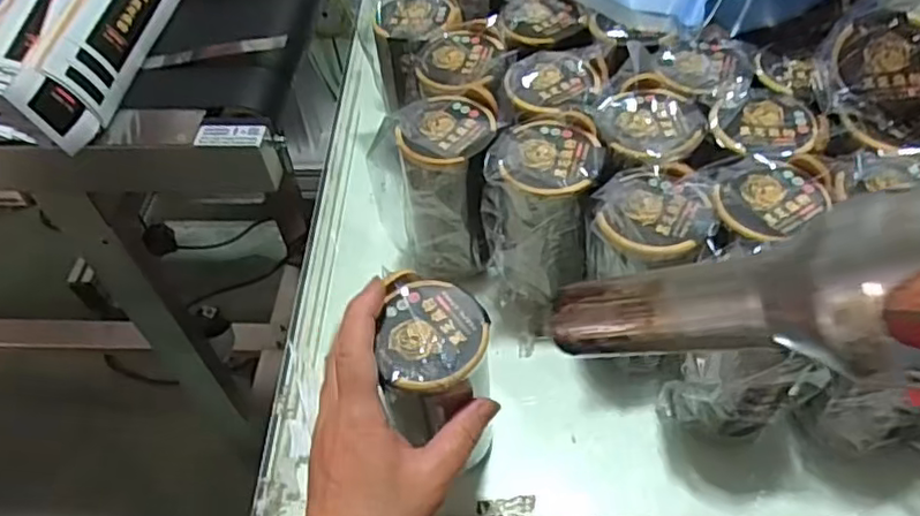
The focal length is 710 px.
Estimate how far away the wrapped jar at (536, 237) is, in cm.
49.7
